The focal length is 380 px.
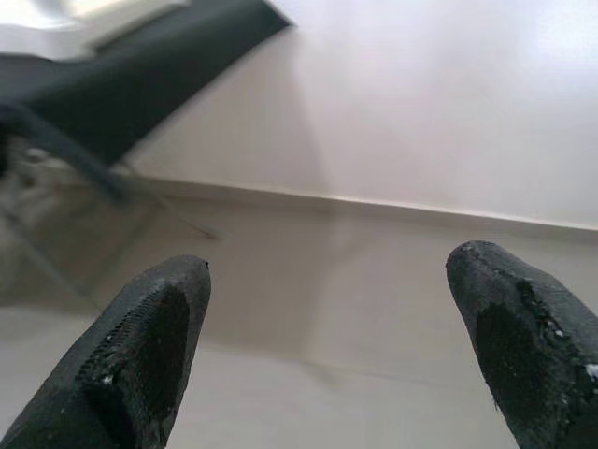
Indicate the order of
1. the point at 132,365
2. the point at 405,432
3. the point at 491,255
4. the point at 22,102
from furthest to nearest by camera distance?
the point at 405,432 → the point at 22,102 → the point at 491,255 → the point at 132,365

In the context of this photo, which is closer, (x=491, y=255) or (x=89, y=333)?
(x=89, y=333)

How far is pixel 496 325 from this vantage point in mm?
77

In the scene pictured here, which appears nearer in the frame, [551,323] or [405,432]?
[551,323]

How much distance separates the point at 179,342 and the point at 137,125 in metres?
0.49

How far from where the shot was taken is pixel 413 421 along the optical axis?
844 millimetres

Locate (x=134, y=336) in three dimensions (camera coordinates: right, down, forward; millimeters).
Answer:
(-29, 20, 65)

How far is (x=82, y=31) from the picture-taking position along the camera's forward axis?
1.547ft

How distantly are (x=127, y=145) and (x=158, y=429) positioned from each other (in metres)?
0.48

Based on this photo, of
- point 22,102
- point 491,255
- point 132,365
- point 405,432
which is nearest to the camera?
point 132,365

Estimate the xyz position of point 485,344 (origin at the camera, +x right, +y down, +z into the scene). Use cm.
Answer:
(3.9, 2.6, 8.0)

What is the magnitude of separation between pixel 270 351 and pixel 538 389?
0.94 meters

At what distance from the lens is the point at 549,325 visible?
65mm

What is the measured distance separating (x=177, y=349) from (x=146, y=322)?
0.042 feet

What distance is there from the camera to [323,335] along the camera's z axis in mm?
991

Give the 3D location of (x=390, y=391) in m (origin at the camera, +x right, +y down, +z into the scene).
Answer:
(0.213, 0.401, 0.887)

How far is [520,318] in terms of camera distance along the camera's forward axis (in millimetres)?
70

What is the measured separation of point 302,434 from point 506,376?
0.87 metres

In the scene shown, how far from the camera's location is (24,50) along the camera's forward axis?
0.47 metres

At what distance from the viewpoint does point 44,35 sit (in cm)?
44.3

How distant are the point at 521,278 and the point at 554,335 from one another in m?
0.01

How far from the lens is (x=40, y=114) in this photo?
0.37 metres

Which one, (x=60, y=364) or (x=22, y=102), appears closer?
(x=60, y=364)
